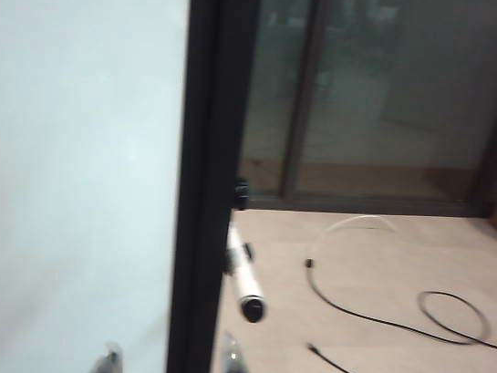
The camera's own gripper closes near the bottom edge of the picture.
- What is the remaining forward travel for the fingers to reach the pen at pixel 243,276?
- 137 mm more.
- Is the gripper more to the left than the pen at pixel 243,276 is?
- yes
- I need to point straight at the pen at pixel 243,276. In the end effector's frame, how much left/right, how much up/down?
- You'd move 27 mm right and 98 mm down.
